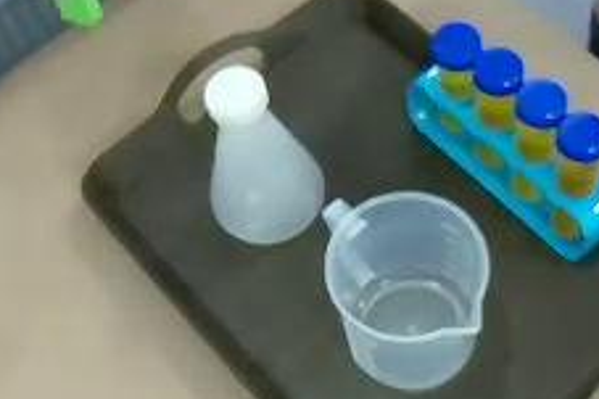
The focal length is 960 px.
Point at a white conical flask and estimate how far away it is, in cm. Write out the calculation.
Pixel: (265, 181)
Endpoints: (213, 158), (308, 151)
Span in pixels = sqrt((308 - 213)**2 + (158 - 151)**2) = 95 px
Real span ~ 6.7 cm
Depth = focal length * real span / span in pixels = 960 * 6.7 / 95 = 67.7 cm
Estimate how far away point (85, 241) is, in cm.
71.6
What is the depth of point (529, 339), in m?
0.649
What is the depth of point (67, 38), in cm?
80.9
